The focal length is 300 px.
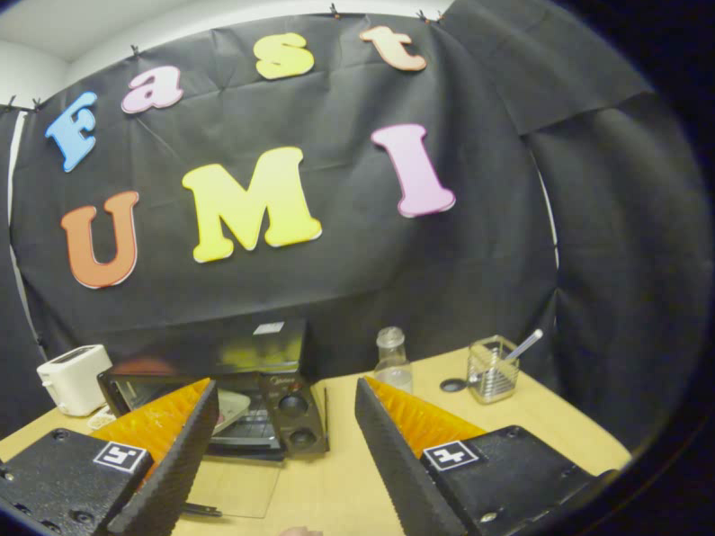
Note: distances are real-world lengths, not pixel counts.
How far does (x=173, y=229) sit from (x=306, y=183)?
395mm

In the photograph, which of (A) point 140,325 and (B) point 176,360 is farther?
(A) point 140,325

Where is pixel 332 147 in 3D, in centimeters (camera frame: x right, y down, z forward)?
(-5.3, -37.1, 73.6)

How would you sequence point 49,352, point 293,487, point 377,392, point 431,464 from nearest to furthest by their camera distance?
point 431,464 < point 377,392 < point 293,487 < point 49,352

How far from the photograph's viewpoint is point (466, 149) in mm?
785

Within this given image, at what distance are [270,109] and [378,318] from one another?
29.10 inches

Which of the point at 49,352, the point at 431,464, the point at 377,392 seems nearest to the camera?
the point at 431,464

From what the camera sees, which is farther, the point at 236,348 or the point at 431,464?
the point at 236,348

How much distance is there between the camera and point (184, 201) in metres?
0.676

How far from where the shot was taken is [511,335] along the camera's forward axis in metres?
0.836

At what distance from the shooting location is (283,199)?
2.366 feet

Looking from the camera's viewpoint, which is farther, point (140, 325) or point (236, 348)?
point (140, 325)

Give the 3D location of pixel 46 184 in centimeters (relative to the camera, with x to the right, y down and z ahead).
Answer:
(-105.5, -36.0, 52.7)

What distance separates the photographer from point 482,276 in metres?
0.807

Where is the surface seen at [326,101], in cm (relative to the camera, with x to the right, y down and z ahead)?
(-5.8, -55.5, 72.5)

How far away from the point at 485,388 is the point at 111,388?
0.635 meters

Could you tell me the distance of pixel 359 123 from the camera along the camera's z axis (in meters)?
0.742

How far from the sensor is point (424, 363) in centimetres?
66.1

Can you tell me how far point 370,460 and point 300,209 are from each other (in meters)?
0.650

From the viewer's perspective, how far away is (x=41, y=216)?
0.540 m

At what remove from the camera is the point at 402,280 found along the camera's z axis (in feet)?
2.538

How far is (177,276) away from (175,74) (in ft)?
2.629

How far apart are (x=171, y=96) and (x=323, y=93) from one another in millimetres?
494
